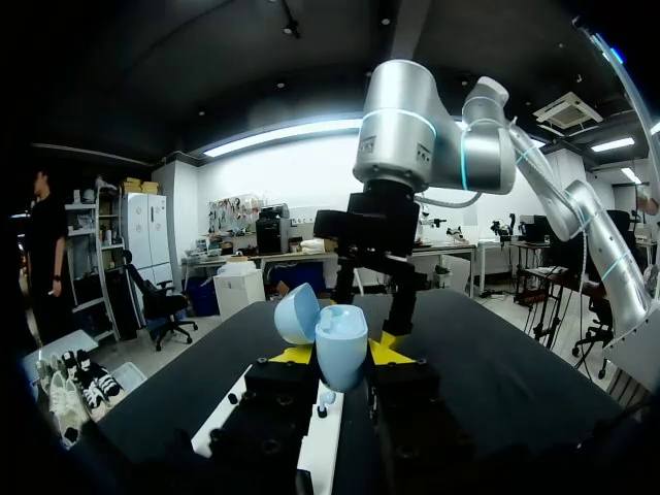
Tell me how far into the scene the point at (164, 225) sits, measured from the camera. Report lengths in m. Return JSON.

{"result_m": 2.530}

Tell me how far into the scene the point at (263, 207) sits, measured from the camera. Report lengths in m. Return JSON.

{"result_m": 2.809}

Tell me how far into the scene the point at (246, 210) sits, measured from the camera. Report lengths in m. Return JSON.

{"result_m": 3.140}

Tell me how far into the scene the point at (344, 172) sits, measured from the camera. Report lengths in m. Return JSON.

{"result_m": 3.031}

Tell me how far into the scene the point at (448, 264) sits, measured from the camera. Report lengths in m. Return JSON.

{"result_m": 2.769}

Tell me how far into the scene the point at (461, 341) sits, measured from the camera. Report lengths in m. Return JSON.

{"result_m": 0.340}

